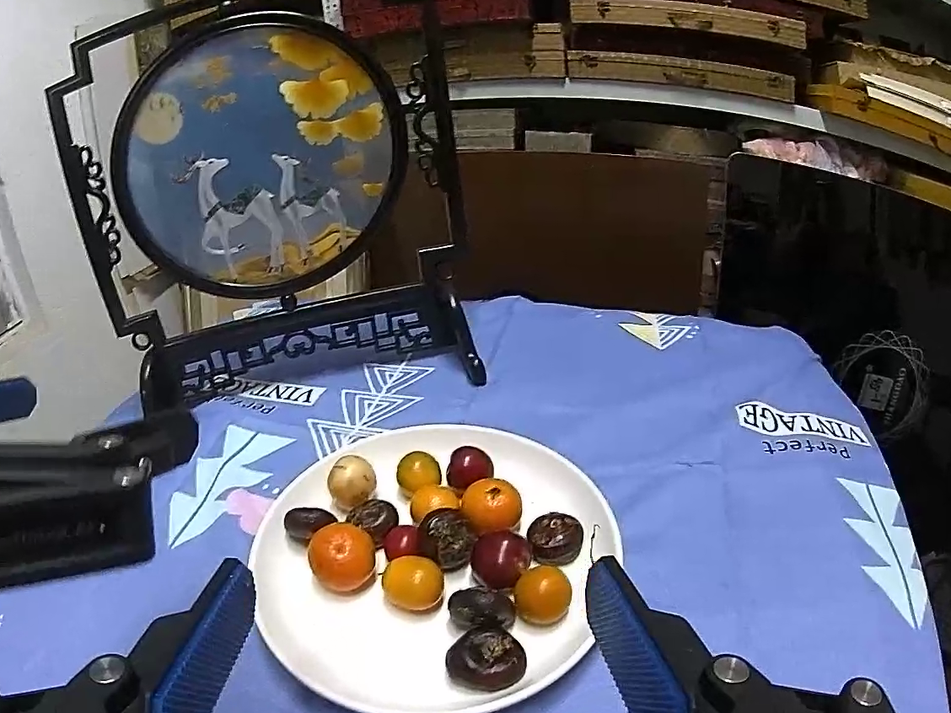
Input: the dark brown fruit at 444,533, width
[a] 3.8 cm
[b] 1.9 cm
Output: a
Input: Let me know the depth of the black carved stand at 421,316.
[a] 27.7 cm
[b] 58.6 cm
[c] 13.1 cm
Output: b
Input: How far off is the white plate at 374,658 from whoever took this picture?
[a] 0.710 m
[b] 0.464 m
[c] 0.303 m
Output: c
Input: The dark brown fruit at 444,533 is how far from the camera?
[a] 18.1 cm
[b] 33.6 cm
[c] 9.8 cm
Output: b
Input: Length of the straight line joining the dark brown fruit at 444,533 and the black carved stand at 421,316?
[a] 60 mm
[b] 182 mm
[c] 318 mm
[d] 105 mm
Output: c
